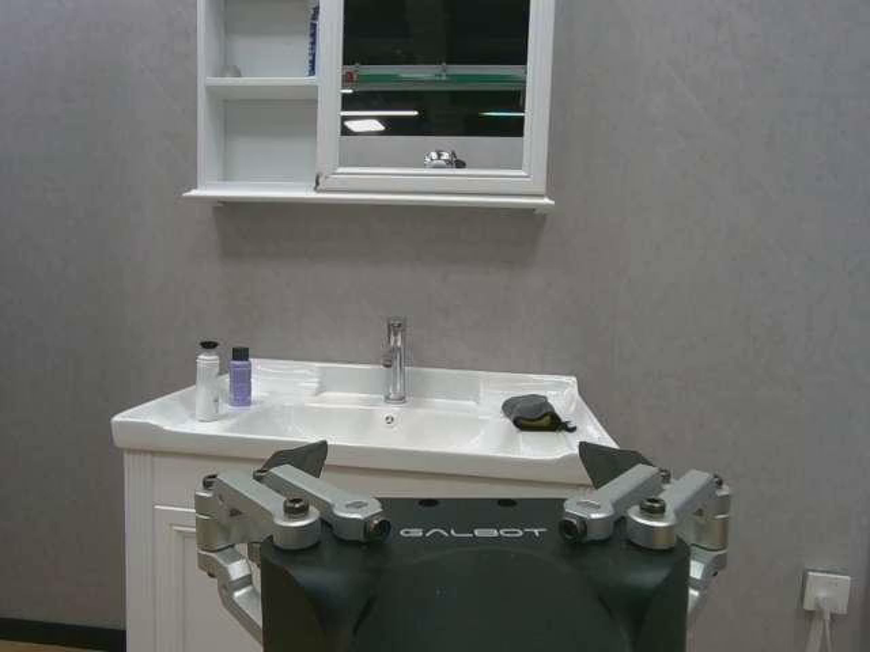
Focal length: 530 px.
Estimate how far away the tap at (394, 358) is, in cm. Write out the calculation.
True size: about 19.6 cm
Edges: (394, 317), (394, 404)
Size in the image = 404 - 317 = 87 px
Depth = focal length * true size / size in the image = 530 * 19.6 / 87 = 119.4 cm
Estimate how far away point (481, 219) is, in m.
1.204
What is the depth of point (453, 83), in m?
1.110
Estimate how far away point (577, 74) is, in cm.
114.8
